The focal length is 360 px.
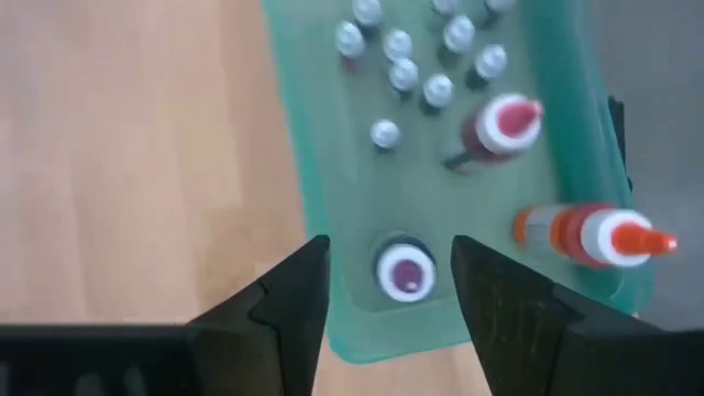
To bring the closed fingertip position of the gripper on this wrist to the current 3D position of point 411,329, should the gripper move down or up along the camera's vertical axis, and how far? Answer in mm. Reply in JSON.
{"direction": "down", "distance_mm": 73}

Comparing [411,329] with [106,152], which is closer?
[411,329]

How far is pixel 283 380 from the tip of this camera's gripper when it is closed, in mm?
47

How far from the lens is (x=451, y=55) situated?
27.1 centimetres

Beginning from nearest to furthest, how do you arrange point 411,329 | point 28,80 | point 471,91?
point 411,329 < point 471,91 < point 28,80

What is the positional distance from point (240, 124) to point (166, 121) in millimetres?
61

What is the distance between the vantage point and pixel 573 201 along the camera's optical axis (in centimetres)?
24.6

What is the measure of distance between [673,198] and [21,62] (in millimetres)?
525

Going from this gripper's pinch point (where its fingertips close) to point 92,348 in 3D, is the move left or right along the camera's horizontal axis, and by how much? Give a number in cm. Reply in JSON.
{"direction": "left", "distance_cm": 3.6}

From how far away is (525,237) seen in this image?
24.7cm

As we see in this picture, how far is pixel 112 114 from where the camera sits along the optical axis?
28.7cm

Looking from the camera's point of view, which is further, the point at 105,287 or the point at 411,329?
the point at 105,287

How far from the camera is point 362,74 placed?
0.905ft

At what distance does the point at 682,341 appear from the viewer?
0.039 meters

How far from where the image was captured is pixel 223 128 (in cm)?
28.1

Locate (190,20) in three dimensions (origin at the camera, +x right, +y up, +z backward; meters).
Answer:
(-0.128, 0.143, -0.285)

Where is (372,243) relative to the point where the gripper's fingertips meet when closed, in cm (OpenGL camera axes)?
(0.6, -1.6, -16.2)

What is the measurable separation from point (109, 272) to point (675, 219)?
0.437m

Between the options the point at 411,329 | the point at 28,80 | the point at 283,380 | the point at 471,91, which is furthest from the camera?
the point at 28,80

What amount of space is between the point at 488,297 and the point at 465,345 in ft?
0.692

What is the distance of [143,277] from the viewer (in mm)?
282

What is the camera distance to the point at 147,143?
28.5cm

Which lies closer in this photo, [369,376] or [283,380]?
[283,380]

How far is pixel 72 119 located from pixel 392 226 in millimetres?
273

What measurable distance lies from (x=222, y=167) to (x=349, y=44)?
0.134 m

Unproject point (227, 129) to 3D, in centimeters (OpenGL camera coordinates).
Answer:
(-9.7, 5.4, -28.1)

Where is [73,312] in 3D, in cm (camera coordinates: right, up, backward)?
(-22.2, -9.3, -28.4)
